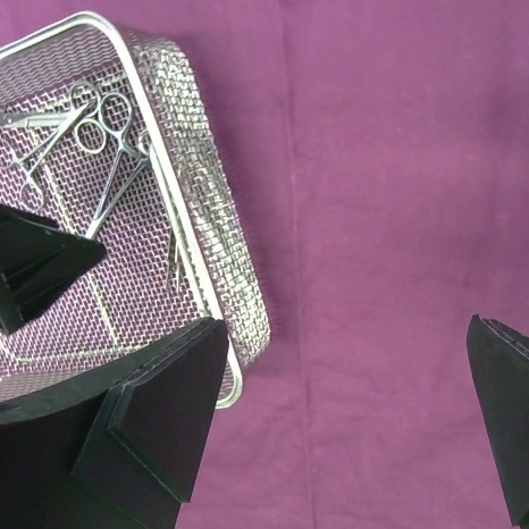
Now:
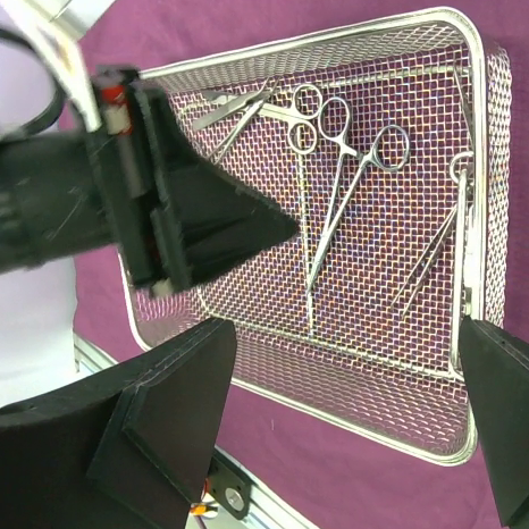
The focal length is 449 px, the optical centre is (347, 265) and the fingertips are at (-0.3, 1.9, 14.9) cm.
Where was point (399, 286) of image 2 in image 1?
[169, 267]
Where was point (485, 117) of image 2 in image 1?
[147, 100]
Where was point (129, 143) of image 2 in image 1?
out of view
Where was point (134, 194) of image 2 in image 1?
out of view
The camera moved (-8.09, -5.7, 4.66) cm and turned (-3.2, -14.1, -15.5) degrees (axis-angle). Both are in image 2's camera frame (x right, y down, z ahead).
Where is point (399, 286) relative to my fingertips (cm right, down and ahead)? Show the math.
In image 1: (169, 267)
Lens distortion: small
Without the rotation = (169, 267) rotated by (3.2, 14.1, 15.5) degrees = (295, 212)
Parallax in x = 295 − 399 = -104 px
Pixels from centre = 295 − 347 = -52 px
Depth = (focal length × move right − pixels from centre × move ahead) ÷ parallax = (449 × (-8.09) − (-52) × 4.66) ÷ (-104) = (-3632.41 − (-242.32)) ÷ (-104) = -3390.09 ÷ (-104) = 32.6 cm
Right of the camera = (x − centre x) × depth ÷ focal length = (399 − 347) × 32.6 ÷ 449 = 3.8 cm
Down from the camera = (y − centre y) × depth ÷ focal length = (286 − 265) × 32.6 ÷ 449 = 1.5 cm
From the fingertips = (right, down, depth) − fingertips = (3.8, 1.5, 32.6) − (-0.3, 1.9, 14.9) = (4.1, -0.4, 17.7) cm
Would closing now pinch that exact spot? no
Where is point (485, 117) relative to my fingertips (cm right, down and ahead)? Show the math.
In image 1: (147, 100)
Lens distortion: small
Without the rotation = (147, 100) rotated by (3.2, 14.1, 15.5) degrees = (315, 51)
Parallax in x = 315 − 485 = -170 px
Pixels from centre = 315 − 347 = -32 px
Depth = (focal length × move right − pixels from centre × move ahead) ÷ parallax = (449 × (-8.09) − (-32) × 4.66) ÷ (-170) = (-3632.41 − (-149.12)) ÷ (-170) = -3483.29 ÷ (-170) = 20.5 cm
Right of the camera = (x − centre x) × depth ÷ focal length = (485 − 347) × 20.5 ÷ 449 = 6.3 cm
Down from the camera = (y − centre y) × depth ÷ focal length = (117 − 265) × 20.5 ÷ 449 = -6.8 cm
From the fingertips = (right, down, depth) − fingertips = (6.3, -6.8, 20.5) − (-0.3, 1.9, 14.9) = (6.6, -8.7, 5.6) cm
Would closing now pinch that exact spot? no
